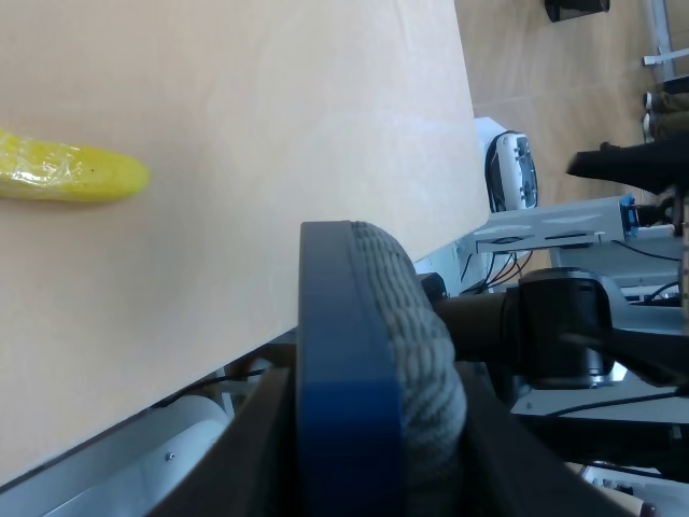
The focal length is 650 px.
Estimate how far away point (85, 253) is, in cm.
39.6
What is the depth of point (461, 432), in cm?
9.2
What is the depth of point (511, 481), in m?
0.079
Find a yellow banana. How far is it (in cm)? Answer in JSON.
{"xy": [37, 169], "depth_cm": 35.2}
